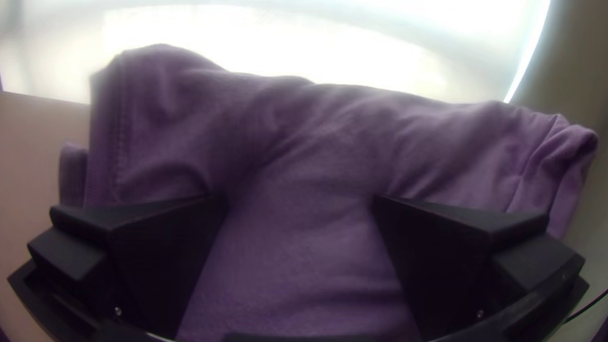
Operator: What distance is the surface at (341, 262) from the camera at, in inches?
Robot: The camera is 3.4 inches from the surface at (341, 262).
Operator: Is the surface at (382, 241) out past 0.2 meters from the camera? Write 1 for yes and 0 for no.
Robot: 0
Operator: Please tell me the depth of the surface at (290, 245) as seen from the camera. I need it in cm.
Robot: Depth: 9.0 centimeters.
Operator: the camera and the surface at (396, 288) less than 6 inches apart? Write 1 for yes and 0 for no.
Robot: 1
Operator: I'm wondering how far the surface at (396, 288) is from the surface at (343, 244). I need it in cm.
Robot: Estimated: 2.9 centimeters.
